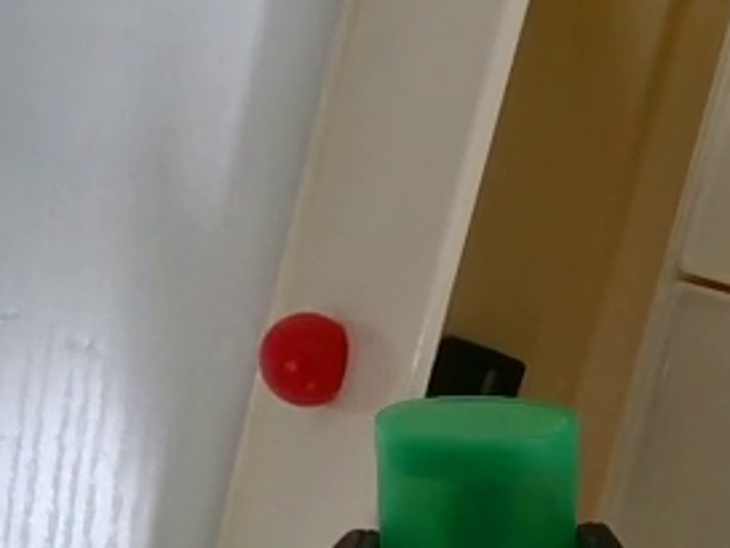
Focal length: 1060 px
Someone says the green cap at (482, 533) is farther from the camera than the red knob at (303, 359). Are they right?
Options: no | yes
=> no
Ranked by vertical place in the image, with rank 1 nearest the top edge, which of the green cap at (482, 533) or the red knob at (303, 359) has the higher-numbered rank?
Options: the green cap | the red knob
=> the green cap
If the robot must leave behind whichever item appears nearer the bottom of the photo, which of the green cap at (482, 533) or the red knob at (303, 359) does it take?
Options: the red knob | the green cap
=> the red knob
If a robot asked for the leftmost of the green cap at (482, 533) and the red knob at (303, 359) picked the green cap at (482, 533), did it make a mistake?
Options: no | yes
=> yes
Someone told to hand over the right one of the red knob at (303, 359) and the green cap at (482, 533), as seen in this photo, gives the red knob at (303, 359). Was that wrong?
Options: yes | no
=> yes
